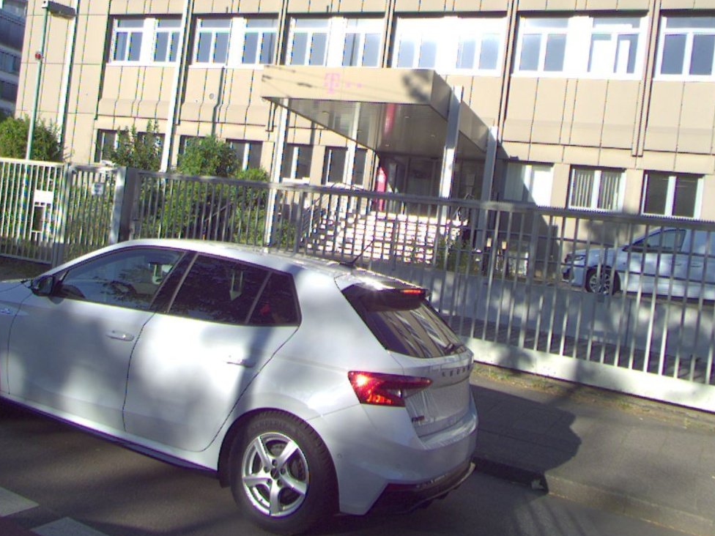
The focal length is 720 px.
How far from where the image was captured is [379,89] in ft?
59.2

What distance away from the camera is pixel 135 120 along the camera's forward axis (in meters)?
32.3

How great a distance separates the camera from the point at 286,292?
13.7 ft

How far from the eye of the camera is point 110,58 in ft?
109

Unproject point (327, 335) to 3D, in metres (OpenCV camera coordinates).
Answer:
(-0.17, 0.34, 3.88)

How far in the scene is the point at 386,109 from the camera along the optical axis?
19.0 m

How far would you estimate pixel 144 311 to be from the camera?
4.37m

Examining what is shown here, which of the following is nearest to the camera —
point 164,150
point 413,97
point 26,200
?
point 26,200

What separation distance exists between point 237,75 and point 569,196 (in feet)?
47.5

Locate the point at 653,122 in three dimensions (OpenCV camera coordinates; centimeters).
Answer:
(995, -476, 2535)

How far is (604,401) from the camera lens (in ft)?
26.7

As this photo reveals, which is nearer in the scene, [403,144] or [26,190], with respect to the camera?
[26,190]

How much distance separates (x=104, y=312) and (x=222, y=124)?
2748 centimetres

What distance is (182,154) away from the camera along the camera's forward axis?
3180 cm

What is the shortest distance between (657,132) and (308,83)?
13.1 meters

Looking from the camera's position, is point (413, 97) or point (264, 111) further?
point (264, 111)

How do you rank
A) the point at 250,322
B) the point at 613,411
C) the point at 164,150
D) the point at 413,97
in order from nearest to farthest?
the point at 250,322
the point at 613,411
the point at 413,97
the point at 164,150

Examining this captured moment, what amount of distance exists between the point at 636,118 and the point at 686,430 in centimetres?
2014

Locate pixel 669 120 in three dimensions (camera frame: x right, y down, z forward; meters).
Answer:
(10.42, -4.80, 25.17)

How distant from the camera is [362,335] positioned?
3836 millimetres

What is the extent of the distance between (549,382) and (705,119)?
19.6 metres

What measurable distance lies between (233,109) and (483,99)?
34.6ft

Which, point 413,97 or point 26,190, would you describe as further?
point 413,97
